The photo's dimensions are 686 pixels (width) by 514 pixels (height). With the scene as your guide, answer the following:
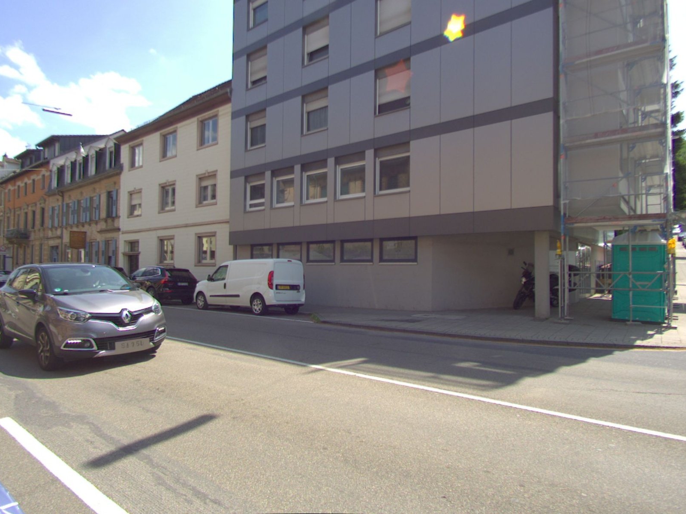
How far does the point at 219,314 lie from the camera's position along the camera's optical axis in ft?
47.9

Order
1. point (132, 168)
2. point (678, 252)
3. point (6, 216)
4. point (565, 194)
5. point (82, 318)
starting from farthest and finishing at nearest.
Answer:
point (6, 216), point (132, 168), point (565, 194), point (678, 252), point (82, 318)

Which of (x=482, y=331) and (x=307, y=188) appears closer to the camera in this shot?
(x=482, y=331)

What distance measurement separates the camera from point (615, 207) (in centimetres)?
1168

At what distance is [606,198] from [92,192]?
31928 mm

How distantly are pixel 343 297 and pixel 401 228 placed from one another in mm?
3649

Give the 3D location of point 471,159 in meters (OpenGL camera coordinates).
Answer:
(3.78, 2.79, -12.95)

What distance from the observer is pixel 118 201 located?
27.9 metres

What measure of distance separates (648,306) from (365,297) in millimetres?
8089

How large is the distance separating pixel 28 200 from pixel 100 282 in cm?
4180

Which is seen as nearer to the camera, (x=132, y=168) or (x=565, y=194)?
(x=565, y=194)

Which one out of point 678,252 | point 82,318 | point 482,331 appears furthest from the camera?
point 678,252

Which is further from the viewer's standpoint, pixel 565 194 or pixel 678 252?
pixel 565 194

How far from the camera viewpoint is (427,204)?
539 inches

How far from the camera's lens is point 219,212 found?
68.7 ft

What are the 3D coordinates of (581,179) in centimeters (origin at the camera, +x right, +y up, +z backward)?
(603, 190, -1130)

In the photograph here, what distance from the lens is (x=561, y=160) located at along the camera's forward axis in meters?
12.0

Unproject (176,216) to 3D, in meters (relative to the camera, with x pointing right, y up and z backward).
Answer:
(-9.36, 2.21, -23.39)

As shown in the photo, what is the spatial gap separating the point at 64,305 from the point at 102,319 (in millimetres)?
654

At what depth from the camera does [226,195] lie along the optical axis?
67.8 feet

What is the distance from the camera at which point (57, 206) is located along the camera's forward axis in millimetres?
35178

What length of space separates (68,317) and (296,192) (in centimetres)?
1193

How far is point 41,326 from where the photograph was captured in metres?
6.35
